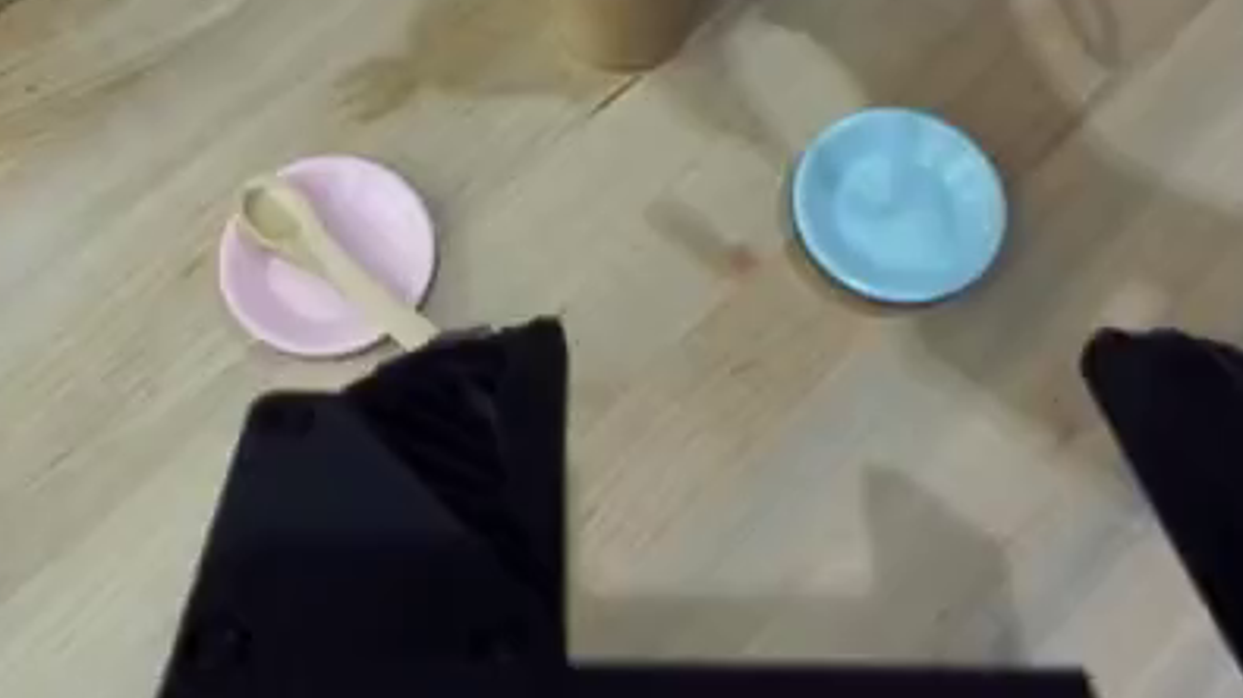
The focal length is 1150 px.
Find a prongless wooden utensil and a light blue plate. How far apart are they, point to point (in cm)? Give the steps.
Prongless wooden utensil: pixel (275, 212), depth ≈ 42.4 cm
Light blue plate: pixel (898, 199), depth ≈ 43.7 cm
Gap in the image plane ≈ 23.4 cm
Depth gap = 43.7 - 42.4 = 1.3 cm
Distance = sqrt(gap in the image plane^2 + depth gap^2) = sqrt(23.4^2 + 1.3^2) = 23.4 cm
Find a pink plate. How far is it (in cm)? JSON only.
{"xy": [287, 309], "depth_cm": 41.9}
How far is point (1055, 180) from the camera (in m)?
0.444
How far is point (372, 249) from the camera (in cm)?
42.8
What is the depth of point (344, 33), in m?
0.469
